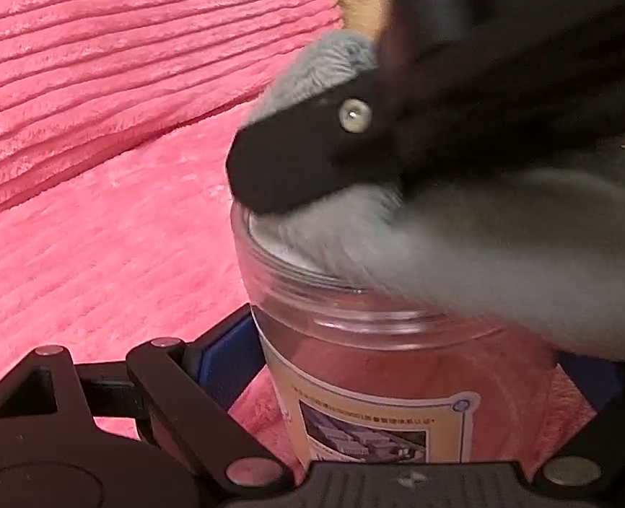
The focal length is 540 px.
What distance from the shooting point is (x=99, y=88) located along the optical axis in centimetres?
41.4

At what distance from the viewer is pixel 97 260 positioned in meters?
0.29

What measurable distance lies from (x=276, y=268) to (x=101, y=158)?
37.9 cm

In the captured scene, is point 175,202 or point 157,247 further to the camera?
point 175,202

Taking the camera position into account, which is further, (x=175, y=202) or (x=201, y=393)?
(x=175, y=202)

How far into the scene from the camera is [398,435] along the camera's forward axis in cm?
10.9

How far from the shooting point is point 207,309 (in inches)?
9.20

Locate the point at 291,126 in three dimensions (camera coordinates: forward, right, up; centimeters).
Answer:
(10.0, -0.4, 2.4)

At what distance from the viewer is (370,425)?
0.356 ft

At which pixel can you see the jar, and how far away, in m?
[386,367], 0.099 m

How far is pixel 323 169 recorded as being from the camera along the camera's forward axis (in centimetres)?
9.4

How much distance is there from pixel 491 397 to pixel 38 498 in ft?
0.28

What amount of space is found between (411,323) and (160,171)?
33.4 centimetres

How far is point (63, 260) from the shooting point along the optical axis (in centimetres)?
29.5

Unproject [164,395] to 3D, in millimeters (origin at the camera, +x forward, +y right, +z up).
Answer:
(86, -25, -24)

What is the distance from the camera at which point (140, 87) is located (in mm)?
445

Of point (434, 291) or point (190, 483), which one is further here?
point (434, 291)

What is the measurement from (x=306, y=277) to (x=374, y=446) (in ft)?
0.14
